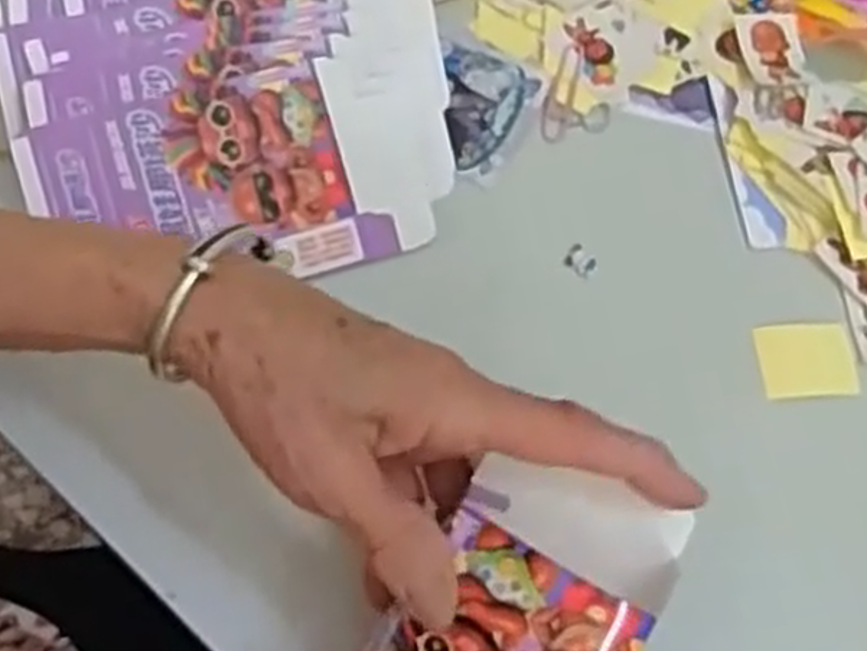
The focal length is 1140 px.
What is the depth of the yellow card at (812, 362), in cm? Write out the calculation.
Endpoints: (756, 361), (857, 361)
True size ≈ 4.1 cm
Size in pixels = 857 − 756 = 101 px
Distance = focal length × true size / size in pixels = 1140 × 4.1 / 101 = 46.3 cm
